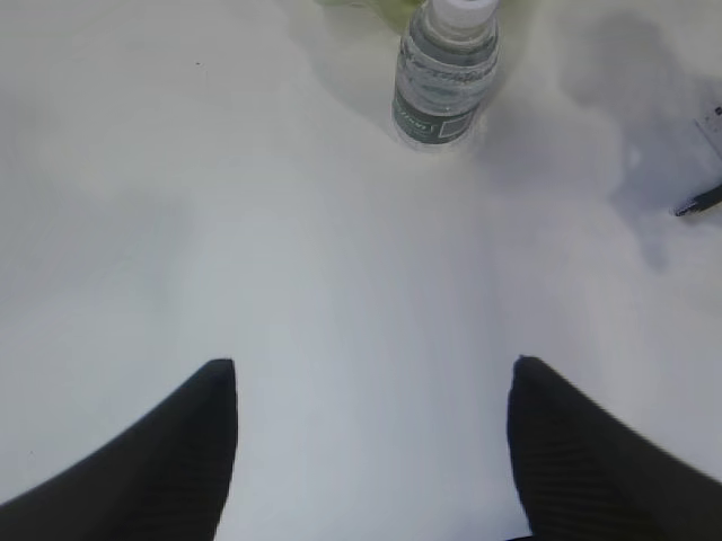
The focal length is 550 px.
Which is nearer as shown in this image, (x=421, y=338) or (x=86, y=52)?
(x=421, y=338)

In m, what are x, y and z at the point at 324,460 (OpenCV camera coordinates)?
(-0.027, 0.149, 0.400)

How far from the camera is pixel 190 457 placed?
0.092 meters

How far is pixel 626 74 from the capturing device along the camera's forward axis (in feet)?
1.430

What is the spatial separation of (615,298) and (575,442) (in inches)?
14.15

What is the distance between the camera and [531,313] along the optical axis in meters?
0.412

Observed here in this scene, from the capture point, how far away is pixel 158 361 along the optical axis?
0.414m

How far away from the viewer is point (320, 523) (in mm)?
394

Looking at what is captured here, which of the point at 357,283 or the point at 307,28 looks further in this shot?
the point at 307,28

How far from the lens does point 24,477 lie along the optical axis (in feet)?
1.327

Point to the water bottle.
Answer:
(445, 79)

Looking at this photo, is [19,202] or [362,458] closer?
[362,458]

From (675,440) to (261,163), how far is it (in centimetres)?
36.4

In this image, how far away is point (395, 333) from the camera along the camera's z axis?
16.22 inches

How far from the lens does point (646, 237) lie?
41.8 cm

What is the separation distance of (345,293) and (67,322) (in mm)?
210

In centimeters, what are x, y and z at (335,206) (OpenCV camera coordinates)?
(-2.1, -3.6, 42.7)

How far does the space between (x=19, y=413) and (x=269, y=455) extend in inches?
7.35
